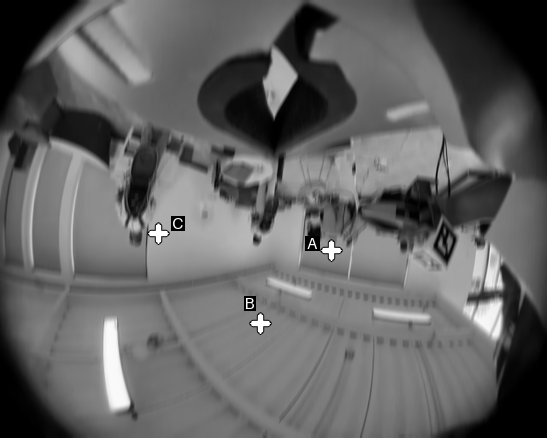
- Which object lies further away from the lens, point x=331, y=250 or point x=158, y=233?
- I think point x=331, y=250.
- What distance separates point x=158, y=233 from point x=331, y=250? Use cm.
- approx 486 centimetres
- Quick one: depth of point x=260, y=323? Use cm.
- Close to 193 centimetres.
